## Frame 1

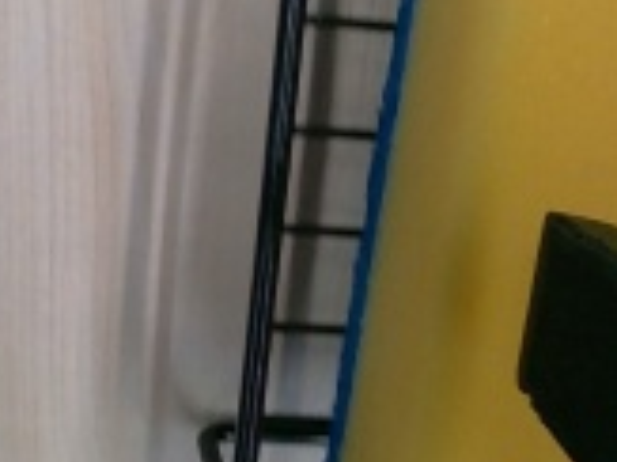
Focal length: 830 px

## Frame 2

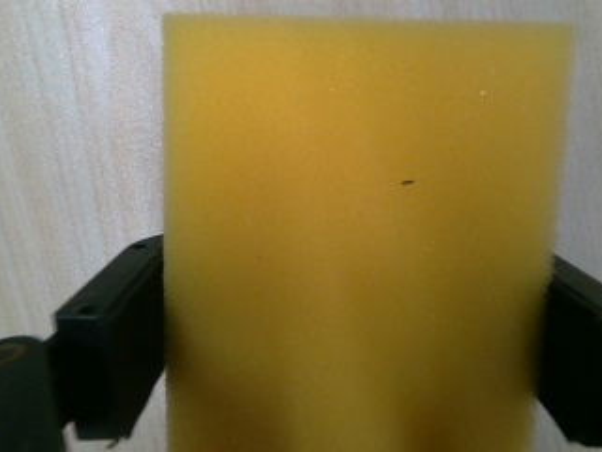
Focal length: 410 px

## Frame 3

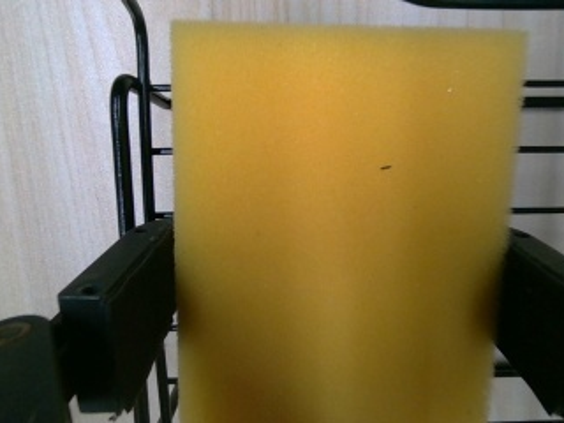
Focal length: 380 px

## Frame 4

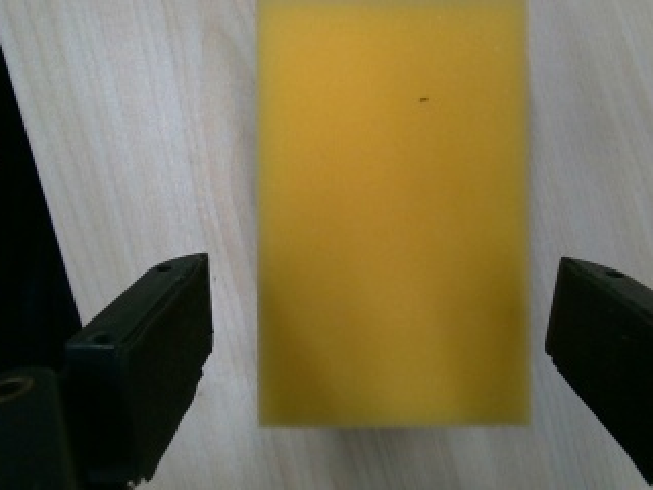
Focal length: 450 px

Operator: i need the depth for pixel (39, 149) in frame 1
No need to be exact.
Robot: Around 0.16 m
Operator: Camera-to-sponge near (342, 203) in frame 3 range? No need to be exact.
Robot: Around 0.07 m
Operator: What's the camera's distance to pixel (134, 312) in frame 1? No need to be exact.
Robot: Around 0.18 m
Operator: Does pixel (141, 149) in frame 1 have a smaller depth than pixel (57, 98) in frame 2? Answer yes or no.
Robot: No
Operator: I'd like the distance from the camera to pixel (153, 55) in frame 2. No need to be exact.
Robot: Around 0.10 m
